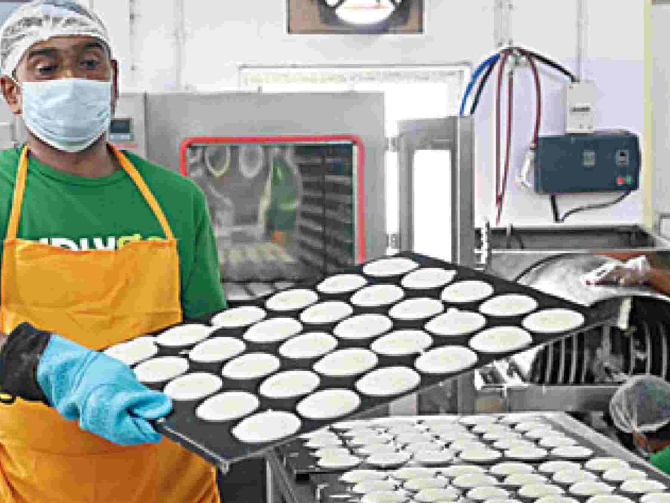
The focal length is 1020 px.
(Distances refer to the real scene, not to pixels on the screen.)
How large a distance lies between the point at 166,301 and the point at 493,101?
3.44 m

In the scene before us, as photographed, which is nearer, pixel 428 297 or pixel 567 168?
pixel 428 297

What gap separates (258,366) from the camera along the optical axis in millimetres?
1565

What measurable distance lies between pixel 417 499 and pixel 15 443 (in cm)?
74

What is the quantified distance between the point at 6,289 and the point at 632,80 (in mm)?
3941

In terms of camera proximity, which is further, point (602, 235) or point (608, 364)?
point (602, 235)

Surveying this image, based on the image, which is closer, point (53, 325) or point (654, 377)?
point (53, 325)

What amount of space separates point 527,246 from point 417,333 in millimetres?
3090

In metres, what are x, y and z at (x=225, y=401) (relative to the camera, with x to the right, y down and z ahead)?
(-0.15, 0.21, 1.44)

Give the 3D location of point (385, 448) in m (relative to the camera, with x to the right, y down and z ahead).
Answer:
(0.11, 0.44, 2.28)

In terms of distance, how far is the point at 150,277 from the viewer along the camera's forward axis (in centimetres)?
165

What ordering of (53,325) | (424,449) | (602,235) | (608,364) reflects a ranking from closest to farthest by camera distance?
(53,325) → (424,449) → (608,364) → (602,235)

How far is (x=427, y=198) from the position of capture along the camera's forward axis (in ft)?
9.49

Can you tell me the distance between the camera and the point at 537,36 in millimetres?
4891

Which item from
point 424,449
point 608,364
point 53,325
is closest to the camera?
point 53,325

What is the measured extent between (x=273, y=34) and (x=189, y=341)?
3475 mm

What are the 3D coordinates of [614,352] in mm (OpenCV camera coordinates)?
(861, 312, 3119)

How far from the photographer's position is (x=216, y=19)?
4848 mm

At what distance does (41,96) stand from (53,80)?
1.3 inches

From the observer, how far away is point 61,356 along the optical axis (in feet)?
4.42

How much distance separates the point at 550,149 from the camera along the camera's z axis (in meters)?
4.78

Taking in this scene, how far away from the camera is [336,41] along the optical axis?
16.0ft

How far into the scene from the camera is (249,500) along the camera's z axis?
10.2 feet
